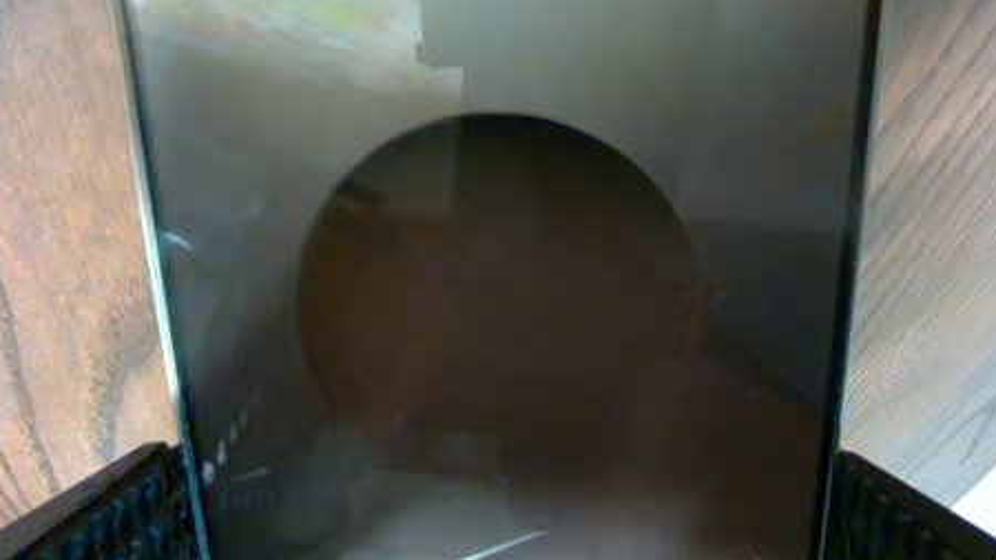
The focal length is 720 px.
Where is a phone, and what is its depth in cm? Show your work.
Pixel: (501, 47)
Endpoints: (147, 234), (857, 234)
Apparent span = 857 - 147 = 710 px
Real span ≈ 8.1 cm
Depth = focal length · real span / apparent span = 720 · 8.1 / 710 = 8.2 cm
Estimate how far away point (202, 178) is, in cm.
8.1
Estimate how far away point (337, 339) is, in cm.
8.4
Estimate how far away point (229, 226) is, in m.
0.082
